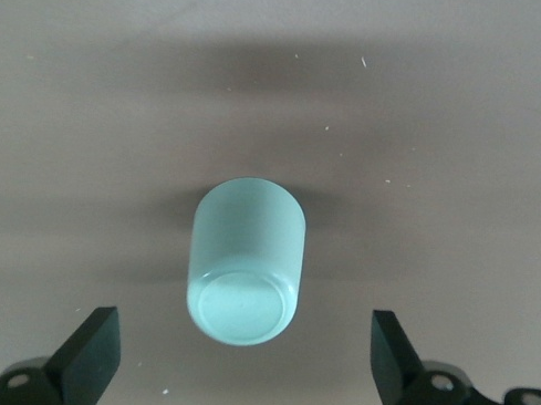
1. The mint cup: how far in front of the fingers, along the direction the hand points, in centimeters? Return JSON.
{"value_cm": 4.8}
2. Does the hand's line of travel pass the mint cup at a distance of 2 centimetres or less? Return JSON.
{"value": true}
